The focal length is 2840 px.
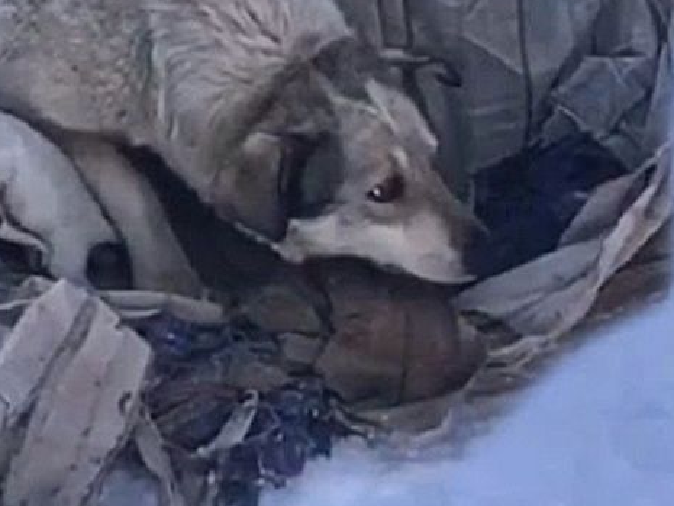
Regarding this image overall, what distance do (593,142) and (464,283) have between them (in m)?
0.53

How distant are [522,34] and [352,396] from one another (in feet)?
3.10

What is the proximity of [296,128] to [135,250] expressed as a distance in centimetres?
39

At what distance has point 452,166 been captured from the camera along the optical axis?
5360mm

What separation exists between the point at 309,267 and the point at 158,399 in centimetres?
41

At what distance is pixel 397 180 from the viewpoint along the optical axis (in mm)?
4877

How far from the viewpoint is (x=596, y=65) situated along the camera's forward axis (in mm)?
5448

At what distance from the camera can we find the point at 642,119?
5.39m

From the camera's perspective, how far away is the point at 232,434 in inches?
188

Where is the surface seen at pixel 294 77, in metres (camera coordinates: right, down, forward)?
(-0.07, -0.31, 4.97)

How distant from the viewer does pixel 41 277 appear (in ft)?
16.3

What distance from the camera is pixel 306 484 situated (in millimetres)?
4818

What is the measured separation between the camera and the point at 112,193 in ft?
16.9

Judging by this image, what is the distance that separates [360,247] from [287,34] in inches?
17.4

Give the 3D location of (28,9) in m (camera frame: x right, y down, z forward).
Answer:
(-0.57, -0.45, 5.22)

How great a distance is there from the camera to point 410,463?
4.88m

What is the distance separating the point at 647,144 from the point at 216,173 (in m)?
0.85

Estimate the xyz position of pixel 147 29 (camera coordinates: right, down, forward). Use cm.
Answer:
(-34, -41, 515)
